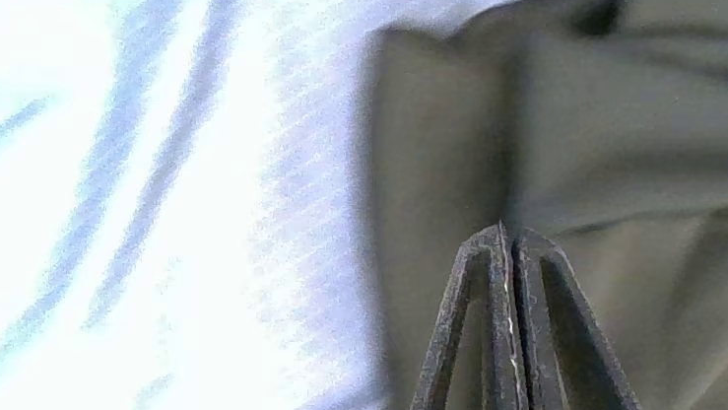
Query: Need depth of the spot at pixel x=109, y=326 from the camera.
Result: 24.4 cm
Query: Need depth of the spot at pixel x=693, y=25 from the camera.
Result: 22.8 cm
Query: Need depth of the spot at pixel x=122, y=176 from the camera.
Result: 23.7 cm
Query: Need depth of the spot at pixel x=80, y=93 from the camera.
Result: 23.6 cm
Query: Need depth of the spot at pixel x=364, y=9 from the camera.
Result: 24.8 cm
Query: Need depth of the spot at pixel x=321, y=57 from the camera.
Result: 24.7 cm
